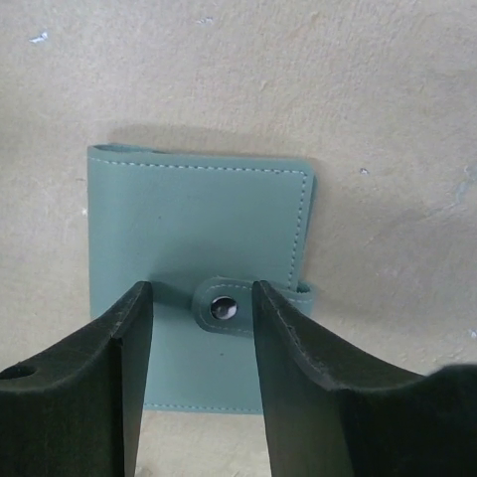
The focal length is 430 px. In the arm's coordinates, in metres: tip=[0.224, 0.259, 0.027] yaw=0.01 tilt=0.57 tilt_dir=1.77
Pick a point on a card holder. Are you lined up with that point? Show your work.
Card holder: pixel (200, 218)
Going straight down, the gripper lands at: (204, 281)
Offset right in the image ≈ -0.002 m
Offset up in the image ≈ 0.023 m
Image right, in the arm's axes = (cos(yaw), sin(yaw)) = (cos(0.01), sin(0.01)) = (1.000, 0.010)
Image up, in the arm's axes = (-sin(yaw), cos(yaw)) = (-0.010, 1.000)
Move = offset right × image right + offset up × image up = -0.002 × (1.000, 0.010) + 0.023 × (-0.010, 1.000) = (-0.002, 0.023) m
Target = tip + move = (0.224, 0.259) + (-0.002, 0.023) = (0.222, 0.282) m
Distance to move = √((-0.002)² + 0.023²) = 0.023 m
Lined up (within 0.02 m)? 0.023 ≥ 0.02, so no
